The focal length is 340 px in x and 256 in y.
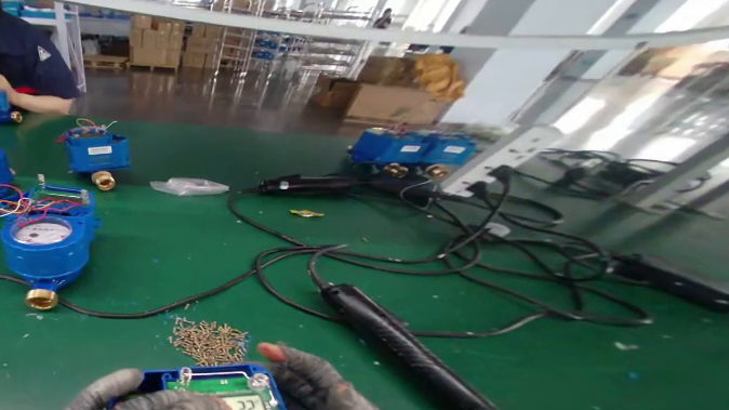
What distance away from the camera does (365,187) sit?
853mm

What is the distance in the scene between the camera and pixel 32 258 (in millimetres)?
225

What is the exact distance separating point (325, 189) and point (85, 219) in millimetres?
547

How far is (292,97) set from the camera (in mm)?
9108

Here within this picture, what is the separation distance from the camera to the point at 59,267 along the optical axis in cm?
25.5

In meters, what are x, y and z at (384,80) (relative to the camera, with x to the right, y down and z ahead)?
(0.134, -2.226, 6.055)

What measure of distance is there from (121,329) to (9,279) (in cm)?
17.1

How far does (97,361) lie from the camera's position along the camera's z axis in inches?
8.81

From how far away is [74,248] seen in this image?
259 mm

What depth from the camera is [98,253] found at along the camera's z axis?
363mm

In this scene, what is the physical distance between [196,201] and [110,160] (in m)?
0.186

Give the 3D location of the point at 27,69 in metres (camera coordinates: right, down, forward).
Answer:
(-0.926, -0.598, 0.802)

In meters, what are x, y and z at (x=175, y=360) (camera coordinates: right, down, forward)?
(-0.154, 0.193, 0.268)

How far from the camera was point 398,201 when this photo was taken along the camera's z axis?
0.856 meters

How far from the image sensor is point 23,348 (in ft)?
0.640
